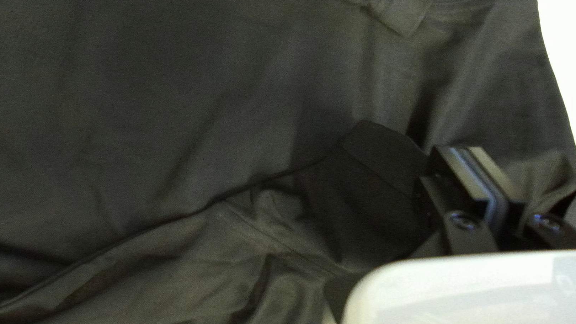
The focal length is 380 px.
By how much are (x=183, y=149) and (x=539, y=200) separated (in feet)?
0.830

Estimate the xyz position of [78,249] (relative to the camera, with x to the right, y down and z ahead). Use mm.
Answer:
(-154, 64, 284)

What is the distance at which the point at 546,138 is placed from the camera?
9.94 inches

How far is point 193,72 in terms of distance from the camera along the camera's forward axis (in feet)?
0.933

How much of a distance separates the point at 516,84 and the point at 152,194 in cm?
27.3

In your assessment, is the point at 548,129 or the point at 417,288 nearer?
the point at 417,288

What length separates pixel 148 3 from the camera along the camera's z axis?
0.285 metres

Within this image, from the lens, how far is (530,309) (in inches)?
2.54

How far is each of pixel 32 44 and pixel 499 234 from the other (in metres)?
0.318

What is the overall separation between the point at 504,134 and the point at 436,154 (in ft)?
0.495

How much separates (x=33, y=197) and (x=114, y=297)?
0.096 metres

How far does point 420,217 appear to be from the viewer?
0.458ft

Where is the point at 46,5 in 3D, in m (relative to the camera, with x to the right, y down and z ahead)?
(-0.173, -0.112, 0.283)

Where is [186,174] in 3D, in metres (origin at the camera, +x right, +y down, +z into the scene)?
(-0.074, 0.009, 0.282)

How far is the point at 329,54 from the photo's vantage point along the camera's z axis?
28.4 centimetres

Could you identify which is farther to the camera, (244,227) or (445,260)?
(244,227)

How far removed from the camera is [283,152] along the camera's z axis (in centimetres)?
27.9

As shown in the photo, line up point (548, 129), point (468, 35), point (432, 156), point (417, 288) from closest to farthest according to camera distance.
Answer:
1. point (417, 288)
2. point (432, 156)
3. point (548, 129)
4. point (468, 35)

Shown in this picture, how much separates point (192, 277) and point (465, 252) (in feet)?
0.691

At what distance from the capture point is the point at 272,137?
11.06 inches

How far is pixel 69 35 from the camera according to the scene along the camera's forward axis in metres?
0.283

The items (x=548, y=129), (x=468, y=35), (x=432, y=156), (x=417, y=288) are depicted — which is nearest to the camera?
(x=417, y=288)

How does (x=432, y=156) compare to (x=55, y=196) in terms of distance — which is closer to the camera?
(x=432, y=156)
